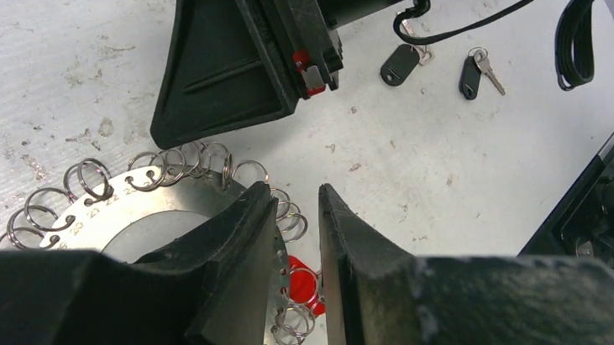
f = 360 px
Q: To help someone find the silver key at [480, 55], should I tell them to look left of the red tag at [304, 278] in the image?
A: no
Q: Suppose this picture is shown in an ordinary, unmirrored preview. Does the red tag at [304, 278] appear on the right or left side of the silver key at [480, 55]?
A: left
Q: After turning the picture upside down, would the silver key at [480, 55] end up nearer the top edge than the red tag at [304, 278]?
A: no
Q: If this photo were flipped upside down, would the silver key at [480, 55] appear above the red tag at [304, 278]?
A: no
